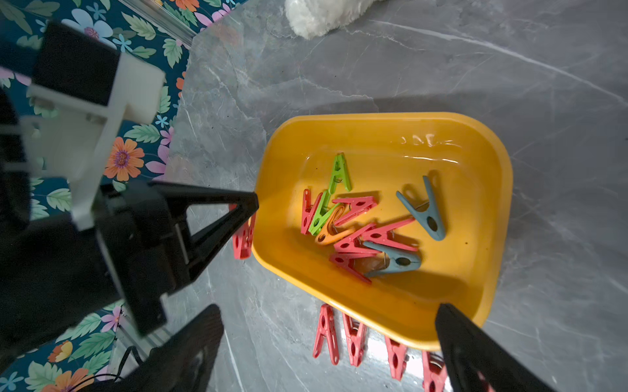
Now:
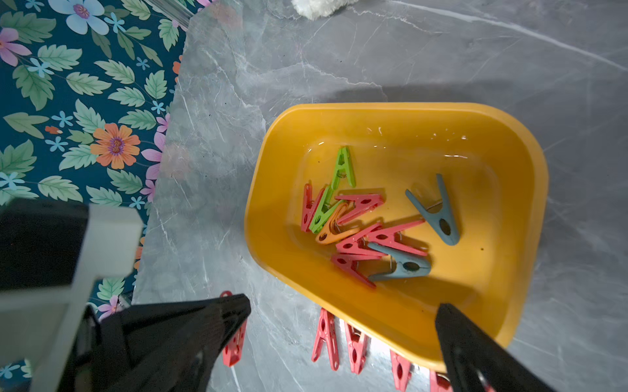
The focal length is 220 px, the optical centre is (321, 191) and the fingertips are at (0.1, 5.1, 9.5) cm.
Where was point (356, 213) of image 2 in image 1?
[351, 215]
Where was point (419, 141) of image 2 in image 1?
[407, 147]
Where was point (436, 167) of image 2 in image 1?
[423, 170]
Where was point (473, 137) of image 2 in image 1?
[454, 142]
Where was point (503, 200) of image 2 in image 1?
[481, 198]
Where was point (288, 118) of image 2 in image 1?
[287, 128]
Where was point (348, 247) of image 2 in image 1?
[345, 246]
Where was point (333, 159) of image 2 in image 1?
[330, 166]
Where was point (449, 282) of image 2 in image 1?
[438, 274]
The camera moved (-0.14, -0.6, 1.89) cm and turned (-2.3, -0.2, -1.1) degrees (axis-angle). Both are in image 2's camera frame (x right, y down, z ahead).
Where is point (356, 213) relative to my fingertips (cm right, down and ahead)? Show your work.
In image 1: (351, 215)
Lens distortion: small
With the camera's turn undone = (351, 215) rotated by (2.3, 0.2, 1.1) degrees = (351, 207)
Parallax in y = 207 - 213 = -6 px, too small to triangulate
Depth by eye ≈ 23.1 cm
Right of the camera = (x - centre x) · depth / focal length = (356 - 321) · 23.1 / 220 = 3.7 cm
Down from the camera = (y - centre y) · depth / focal length = (213 - 191) · 23.1 / 220 = 2.3 cm
Offset = (right, down, depth) - fingertips = (3.7, 2.3, 23.1) - (0.1, 5.1, 9.5) = (3.6, -2.8, 13.6) cm
Would closing now pinch that exact spot? no
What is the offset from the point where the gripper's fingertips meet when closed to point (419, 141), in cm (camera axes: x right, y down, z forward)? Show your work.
In image 1: (407, 147)
Lens distortion: small
With the camera's turn undone = (407, 147) rotated by (2.3, 0.2, 1.1) degrees = (410, 139)
Parallax in x = 410 - 419 = -9 px, too small to triangulate
Depth by eye ≈ 20.5 cm
Right of the camera ≈ 9.1 cm
Down from the camera ≈ -4.3 cm
Offset = (right, down, depth) - fingertips = (9.1, -4.3, 20.5) - (0.1, 5.1, 9.5) = (9.0, -9.4, 11.0) cm
Would closing now pinch that exact spot? no
